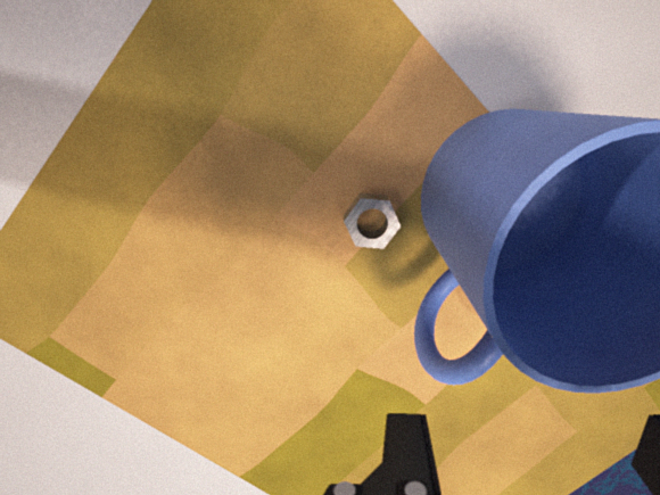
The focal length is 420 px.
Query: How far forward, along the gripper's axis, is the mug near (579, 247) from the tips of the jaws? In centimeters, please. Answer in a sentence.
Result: In the gripper's forward direction, the gap from the tips to the mug near (579, 247) measures 11.3 cm.
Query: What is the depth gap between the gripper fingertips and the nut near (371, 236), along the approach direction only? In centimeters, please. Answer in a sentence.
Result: The gripper's remaining advance to be level with the nut near (371, 236) is 12.3 cm.
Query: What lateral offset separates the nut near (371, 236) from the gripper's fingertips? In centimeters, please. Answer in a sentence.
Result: Measured sideways from the fingers, the position of the nut near (371, 236) is 4.3 cm to the left.
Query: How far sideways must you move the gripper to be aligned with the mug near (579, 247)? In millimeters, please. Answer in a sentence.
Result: To be in line with the mug near (579, 247), the fingertips should slide 64 mm to the right.
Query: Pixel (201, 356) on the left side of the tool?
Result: Yes.
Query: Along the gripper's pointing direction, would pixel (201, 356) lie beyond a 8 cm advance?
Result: Yes.
